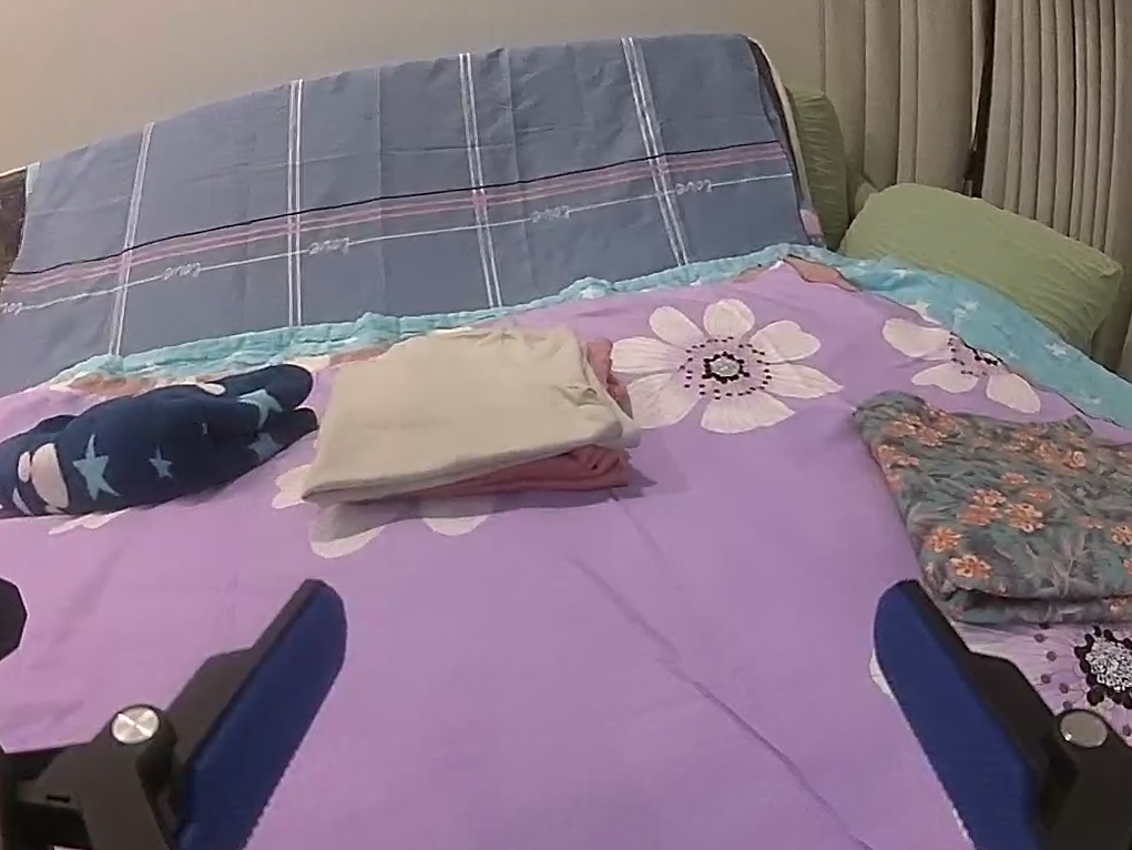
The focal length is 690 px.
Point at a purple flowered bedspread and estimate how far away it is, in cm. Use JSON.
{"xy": [609, 843], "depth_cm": 22.6}
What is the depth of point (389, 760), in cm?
26.4
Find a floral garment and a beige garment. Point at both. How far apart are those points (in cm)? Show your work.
Floral garment: at (1047, 523), depth: about 31.8 cm
Beige garment: at (449, 407), depth: about 51.4 cm
Offset across the image: about 37.1 cm
Depth offset = 51.4 - 31.8 = 19.6 cm
Distance = sqrt(offset across the image^2 + depth offset^2) = sqrt(37.1^2 + 19.6^2) = 42.0 cm
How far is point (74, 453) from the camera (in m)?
0.470
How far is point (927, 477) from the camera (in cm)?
39.2
